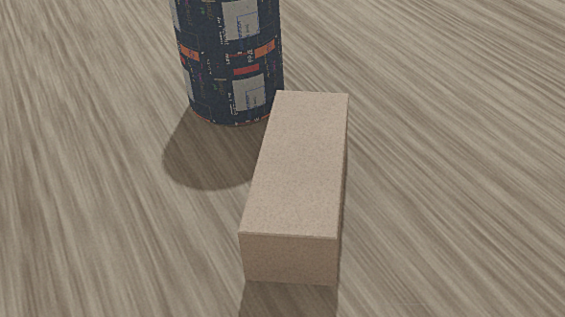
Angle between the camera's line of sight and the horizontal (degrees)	42
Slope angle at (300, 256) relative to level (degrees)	90
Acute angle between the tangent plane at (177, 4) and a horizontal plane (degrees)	90
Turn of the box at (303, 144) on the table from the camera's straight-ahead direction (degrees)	11
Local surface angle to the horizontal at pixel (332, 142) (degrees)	0
